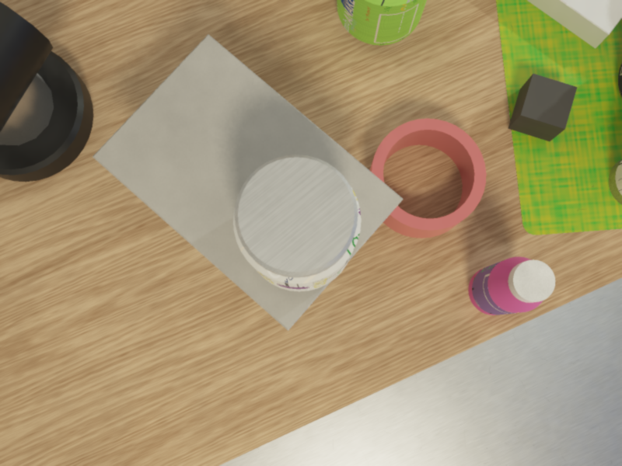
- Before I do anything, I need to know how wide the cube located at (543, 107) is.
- ~47 mm
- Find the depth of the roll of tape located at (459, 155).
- ~605 mm
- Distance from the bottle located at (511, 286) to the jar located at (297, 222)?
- ~205 mm
